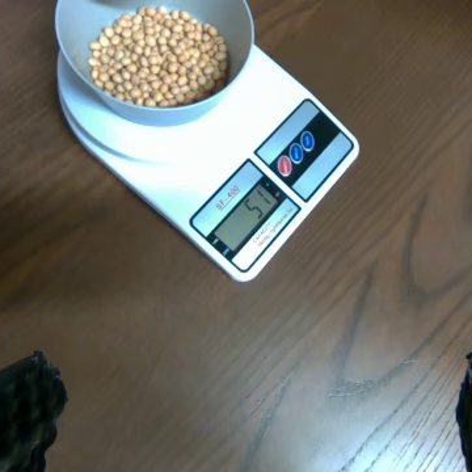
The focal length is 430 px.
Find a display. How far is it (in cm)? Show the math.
Location: (256, 207)
Endpoints: (224, 241), (268, 193)
Size in pixels = √((268 − 224)² + (241 − 193)²) = 65 px
Physical size ≈ 5.0 cm
Depth = focal length × physical size / size in pixels = 430 × 5.0 / 65 = 33.1 cm
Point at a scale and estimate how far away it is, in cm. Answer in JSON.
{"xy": [236, 171], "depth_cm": 31.4}
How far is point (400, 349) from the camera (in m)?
0.328
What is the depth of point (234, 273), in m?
0.303
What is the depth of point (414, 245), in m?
0.351
